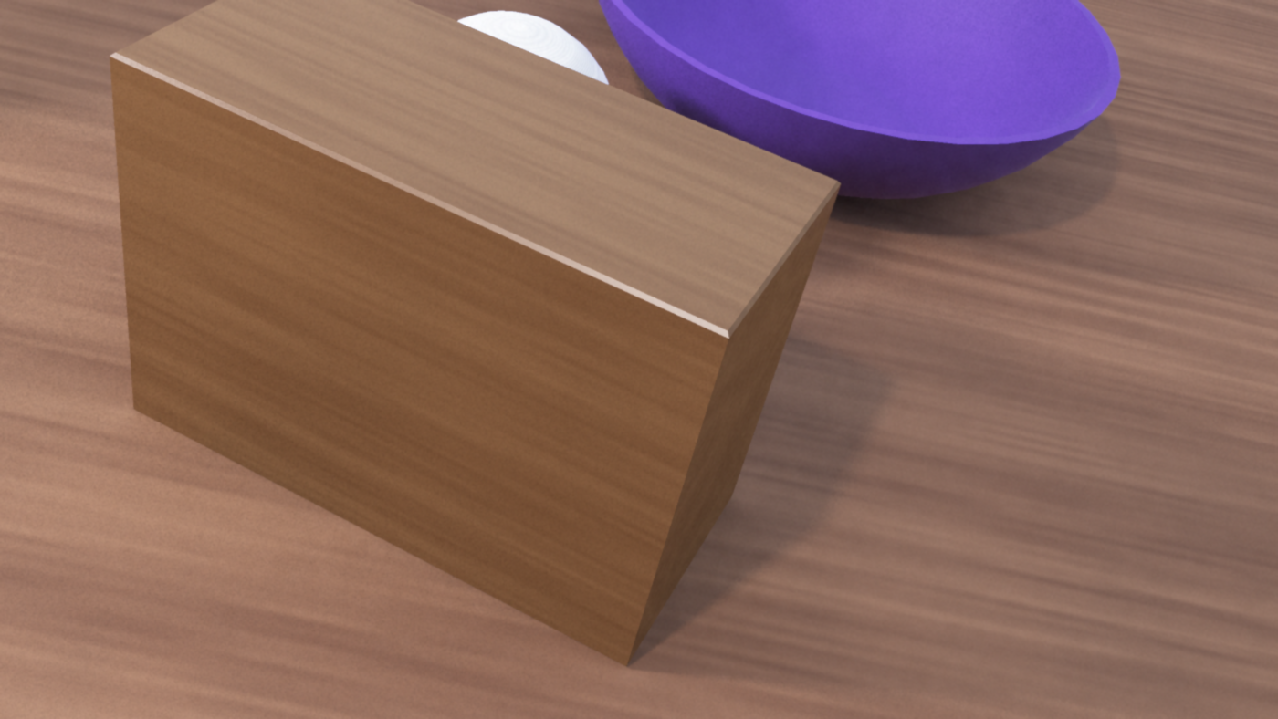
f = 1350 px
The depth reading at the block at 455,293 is 22.4cm.
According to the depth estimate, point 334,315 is 24.0cm from the camera.
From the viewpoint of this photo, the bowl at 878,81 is 45.1cm away.
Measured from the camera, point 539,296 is 21.7cm away.
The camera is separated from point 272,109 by 22.5cm.
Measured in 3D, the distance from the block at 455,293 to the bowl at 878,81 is 26.5cm.
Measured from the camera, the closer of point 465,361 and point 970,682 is point 465,361.
